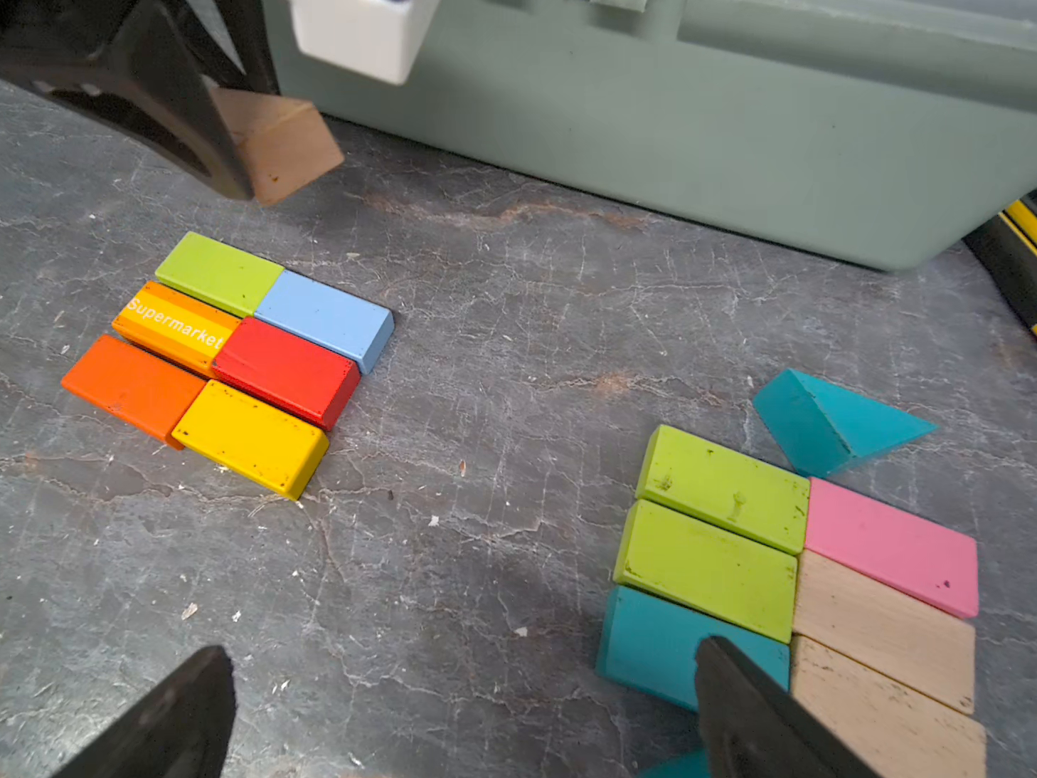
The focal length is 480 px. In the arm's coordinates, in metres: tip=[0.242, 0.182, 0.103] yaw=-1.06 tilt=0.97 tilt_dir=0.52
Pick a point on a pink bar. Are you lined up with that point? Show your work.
Pink bar: pixel (890, 547)
Spot straight below the gripper: (466, 691)
Error right in the image ≈ 0.161 m
Error up in the image ≈ 0.045 m
Image right, in the arm's axes = (cos(yaw), sin(yaw)) = (cos(-1.06), sin(-1.06)) = (0.489, -0.872)
Image up, in the arm's axes = (-sin(yaw), cos(yaw)) = (0.872, 0.489)
Move = error right × image right + error up × image up = 0.161 × (0.489, -0.872) + 0.045 × (0.872, 0.489) = (0.118, -0.118) m
New position = tip + move = (0.242, 0.182) + (0.118, -0.118) = (0.360, 0.064) m
Distance to move = √(0.118² + (-0.118)²) = 0.167 m
Lined up (within 0.02 m)? 0.167 ≥ 0.02, so no
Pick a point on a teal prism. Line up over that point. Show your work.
Teal prism: pixel (654, 643)
Spot straight below the gripper: (466, 691)
Error right in the image ≈ 0.066 m
Error up in the image ≈ 0.014 m
Image right, in the arm's axes = (cos(yaw), sin(yaw)) = (cos(-1.06), sin(-1.06)) = (0.489, -0.872)
Image up, in the arm's axes = (-sin(yaw), cos(yaw)) = (0.872, 0.489)
Move = error right × image right + error up × image up = 0.066 × (0.489, -0.872) + 0.014 × (0.872, 0.489) = (0.044, -0.051) m
New position = tip + move = (0.242, 0.182) + (0.044, -0.051) = (0.286, 0.131) m
Distance to move = √(0.044² + (-0.051)²) = 0.067 m
Lined up before the move (within 0.02 m)? 0.067 ≥ 0.02, so no
